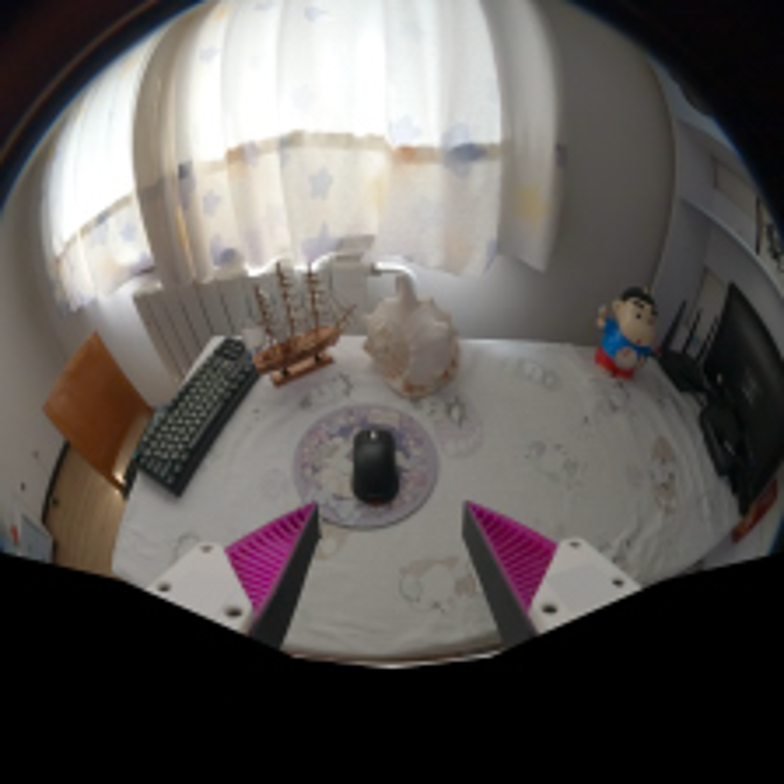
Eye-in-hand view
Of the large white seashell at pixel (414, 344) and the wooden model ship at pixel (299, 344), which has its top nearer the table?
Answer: the large white seashell
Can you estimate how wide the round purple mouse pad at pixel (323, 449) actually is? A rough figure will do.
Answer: 22 centimeters
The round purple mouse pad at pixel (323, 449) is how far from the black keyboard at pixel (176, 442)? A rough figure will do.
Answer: 26 centimeters
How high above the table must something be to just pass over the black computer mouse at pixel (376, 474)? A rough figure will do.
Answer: 4 centimeters
